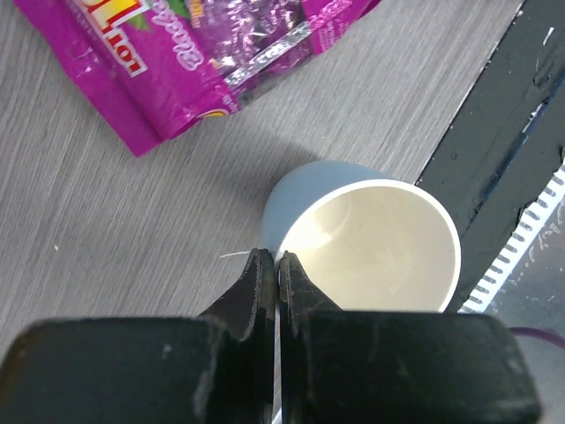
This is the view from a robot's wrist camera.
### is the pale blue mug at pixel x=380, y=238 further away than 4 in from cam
yep

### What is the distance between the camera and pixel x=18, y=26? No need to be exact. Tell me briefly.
The depth of pixel x=18, y=26 is 20 cm.

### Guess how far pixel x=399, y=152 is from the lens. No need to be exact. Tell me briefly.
Along the camera's viewing axis, pixel x=399, y=152 is 26 cm out.

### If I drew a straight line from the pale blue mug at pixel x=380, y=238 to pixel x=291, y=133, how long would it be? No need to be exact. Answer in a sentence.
A straight line from the pale blue mug at pixel x=380, y=238 to pixel x=291, y=133 would be 10 cm long.

